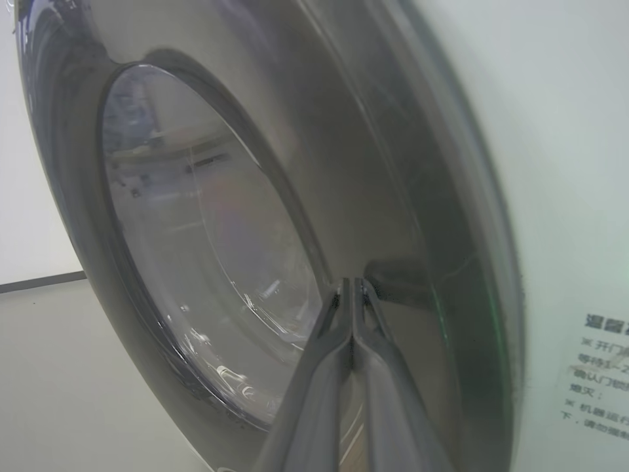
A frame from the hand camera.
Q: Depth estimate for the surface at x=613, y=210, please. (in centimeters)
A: 6.8 cm
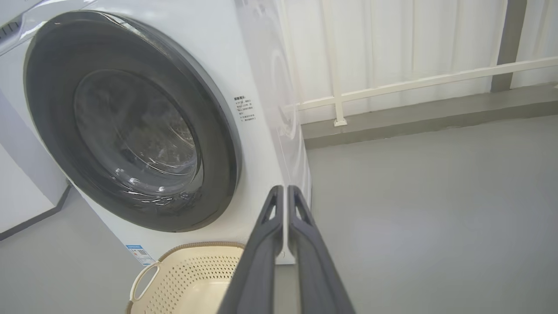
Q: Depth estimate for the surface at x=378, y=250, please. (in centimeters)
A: 57.6 cm
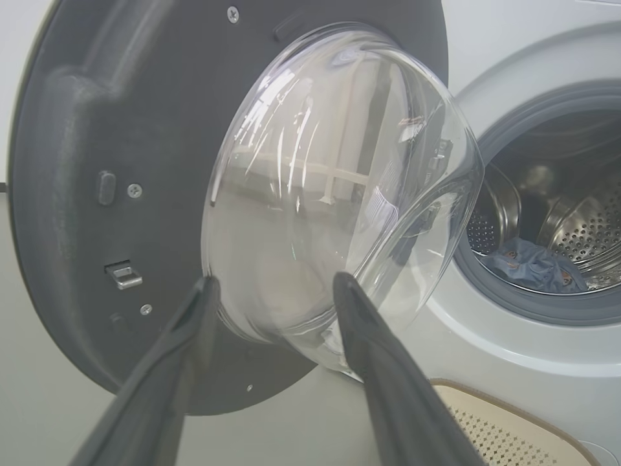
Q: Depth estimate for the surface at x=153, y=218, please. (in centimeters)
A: 14.5 cm
